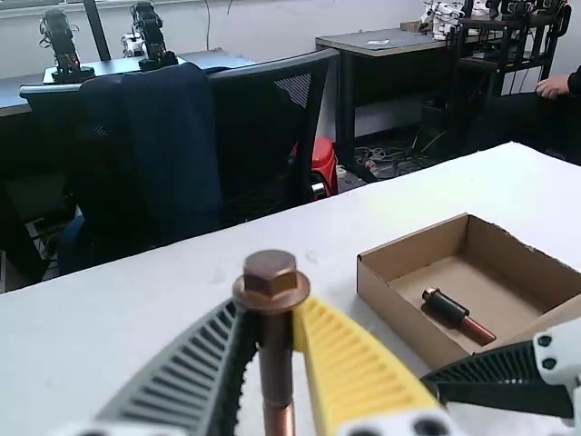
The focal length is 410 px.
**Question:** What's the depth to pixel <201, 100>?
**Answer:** 20.7 inches

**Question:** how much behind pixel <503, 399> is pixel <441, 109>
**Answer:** 76.1 inches

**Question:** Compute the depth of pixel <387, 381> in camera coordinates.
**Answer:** 3.3 inches

